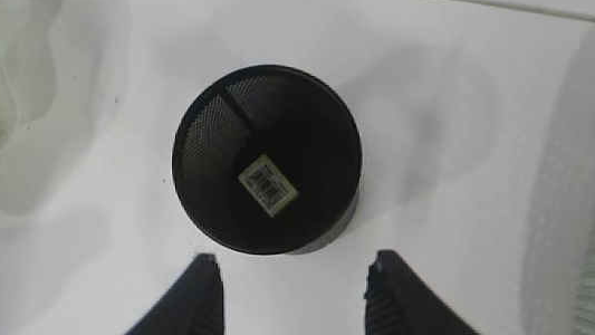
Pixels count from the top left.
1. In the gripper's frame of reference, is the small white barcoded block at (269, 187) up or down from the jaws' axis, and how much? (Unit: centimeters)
8.0 down
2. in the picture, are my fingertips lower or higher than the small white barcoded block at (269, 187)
lower
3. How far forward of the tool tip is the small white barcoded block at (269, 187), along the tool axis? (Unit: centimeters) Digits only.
18.9
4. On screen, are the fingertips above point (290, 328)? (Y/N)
Y
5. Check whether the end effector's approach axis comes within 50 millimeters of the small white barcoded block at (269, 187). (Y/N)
N
